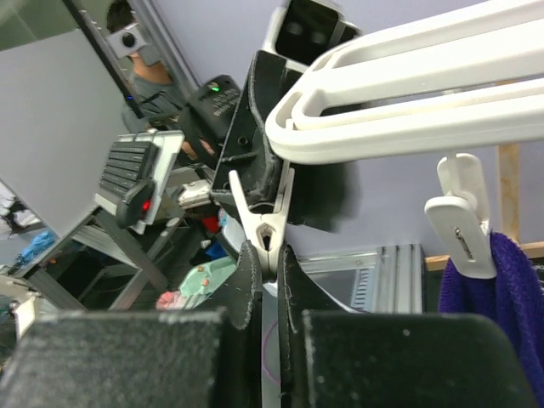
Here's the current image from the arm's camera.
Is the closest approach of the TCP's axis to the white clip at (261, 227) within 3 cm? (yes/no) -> yes
